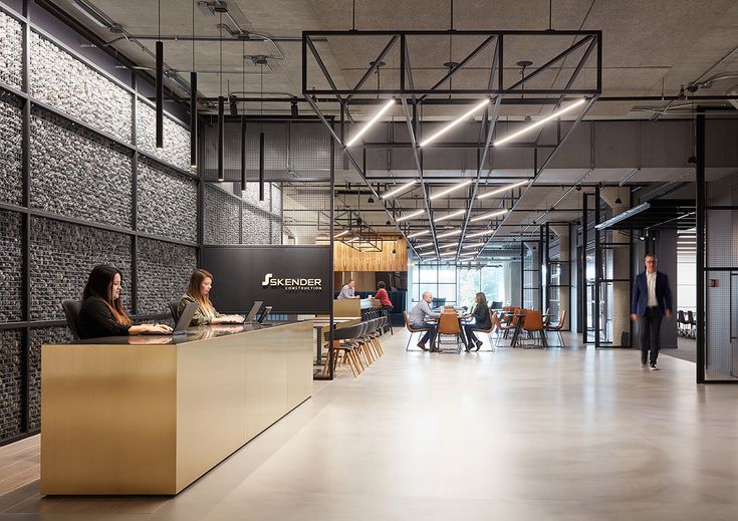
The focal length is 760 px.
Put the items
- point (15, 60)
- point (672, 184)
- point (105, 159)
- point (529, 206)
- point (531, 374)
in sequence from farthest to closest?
point (529, 206)
point (672, 184)
point (531, 374)
point (105, 159)
point (15, 60)

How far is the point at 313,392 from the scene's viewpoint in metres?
9.21

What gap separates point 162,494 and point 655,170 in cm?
1015

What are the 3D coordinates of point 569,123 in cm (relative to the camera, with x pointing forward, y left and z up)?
(1206, -320, 217)

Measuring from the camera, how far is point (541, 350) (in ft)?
53.2

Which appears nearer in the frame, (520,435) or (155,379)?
(155,379)

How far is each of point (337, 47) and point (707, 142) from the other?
6.98m

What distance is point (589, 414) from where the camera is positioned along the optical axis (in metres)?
7.48

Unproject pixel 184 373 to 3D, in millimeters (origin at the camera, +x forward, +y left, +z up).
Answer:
(4512, 1100, -676)

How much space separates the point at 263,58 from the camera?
8.91 metres

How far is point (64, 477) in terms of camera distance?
14.2ft

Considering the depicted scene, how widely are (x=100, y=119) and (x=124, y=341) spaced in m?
3.97

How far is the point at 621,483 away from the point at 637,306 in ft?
26.1

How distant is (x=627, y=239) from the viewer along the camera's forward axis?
16844mm

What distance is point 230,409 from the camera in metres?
5.47

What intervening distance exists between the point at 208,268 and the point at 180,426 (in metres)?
6.56

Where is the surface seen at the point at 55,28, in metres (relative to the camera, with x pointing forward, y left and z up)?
(6.99, 2.89, 2.14)

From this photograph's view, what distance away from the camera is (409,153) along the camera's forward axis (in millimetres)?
12367

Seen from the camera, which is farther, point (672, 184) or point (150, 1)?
point (672, 184)

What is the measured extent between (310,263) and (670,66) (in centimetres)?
525

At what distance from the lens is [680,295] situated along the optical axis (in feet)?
84.8

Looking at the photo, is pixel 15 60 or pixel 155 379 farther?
pixel 15 60

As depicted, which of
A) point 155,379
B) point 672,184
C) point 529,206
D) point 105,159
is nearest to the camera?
point 155,379
